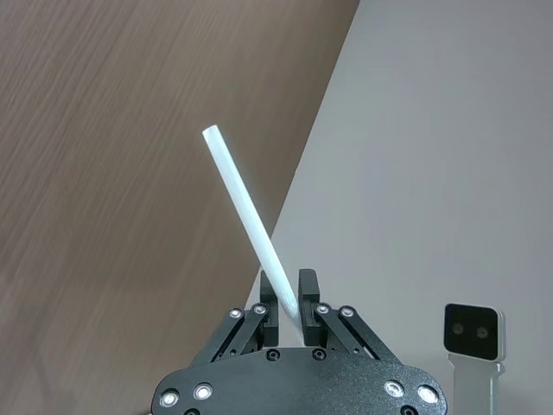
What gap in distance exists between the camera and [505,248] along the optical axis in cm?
50.6

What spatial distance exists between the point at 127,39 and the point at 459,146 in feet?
1.710

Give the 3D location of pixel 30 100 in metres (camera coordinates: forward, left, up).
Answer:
(0.261, 0.190, 0.084)

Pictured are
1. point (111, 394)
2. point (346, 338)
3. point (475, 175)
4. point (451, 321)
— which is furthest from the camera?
point (475, 175)

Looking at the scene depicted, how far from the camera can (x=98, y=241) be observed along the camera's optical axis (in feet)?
1.176

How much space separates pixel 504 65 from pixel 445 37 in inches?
4.76

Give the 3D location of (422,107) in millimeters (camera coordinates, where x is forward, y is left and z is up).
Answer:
(621, -270, 186)

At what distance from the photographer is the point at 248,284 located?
0.767 m

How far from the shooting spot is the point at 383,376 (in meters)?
0.112

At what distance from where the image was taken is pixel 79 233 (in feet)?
1.095

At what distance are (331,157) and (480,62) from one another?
307mm

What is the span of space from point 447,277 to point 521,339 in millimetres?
122

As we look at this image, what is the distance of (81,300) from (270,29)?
454 mm

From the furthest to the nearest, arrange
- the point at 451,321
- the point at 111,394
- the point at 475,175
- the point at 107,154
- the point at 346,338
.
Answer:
the point at 475,175
the point at 111,394
the point at 107,154
the point at 451,321
the point at 346,338

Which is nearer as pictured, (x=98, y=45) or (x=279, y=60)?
(x=98, y=45)

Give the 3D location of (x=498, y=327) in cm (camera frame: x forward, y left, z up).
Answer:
(25.2, -16.7, -8.8)

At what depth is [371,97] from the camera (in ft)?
2.230

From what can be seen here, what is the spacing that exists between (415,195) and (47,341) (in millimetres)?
560

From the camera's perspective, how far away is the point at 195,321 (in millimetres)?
605

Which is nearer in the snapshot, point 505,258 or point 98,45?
point 98,45

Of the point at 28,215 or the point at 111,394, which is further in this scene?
the point at 111,394

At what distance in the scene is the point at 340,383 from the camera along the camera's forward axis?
0.111 meters

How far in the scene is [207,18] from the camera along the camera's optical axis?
1.316 ft
